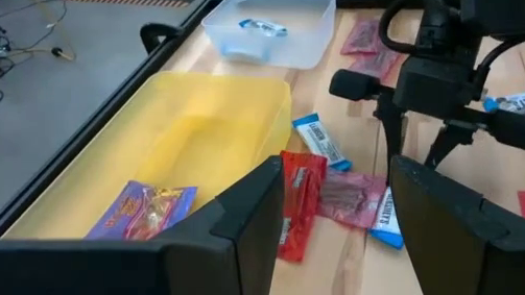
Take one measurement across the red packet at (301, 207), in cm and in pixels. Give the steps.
Physical span: about 10.8 cm
Endpoints: (300, 261), (303, 154)
Apparent span = sqrt((303 - 300)^2 + (261 - 154)^2) = 107 px
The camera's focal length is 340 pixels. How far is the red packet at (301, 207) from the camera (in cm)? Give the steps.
Depth = focal length * physical span / apparent span = 340 * 10.8 / 107 = 34.3 cm
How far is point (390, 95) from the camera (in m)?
0.327
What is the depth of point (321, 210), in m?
0.328
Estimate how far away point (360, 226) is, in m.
0.310
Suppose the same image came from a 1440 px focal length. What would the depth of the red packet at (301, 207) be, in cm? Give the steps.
Depth = focal length * physical span / apparent span = 1440 * 10.8 / 107 = 145.3 cm
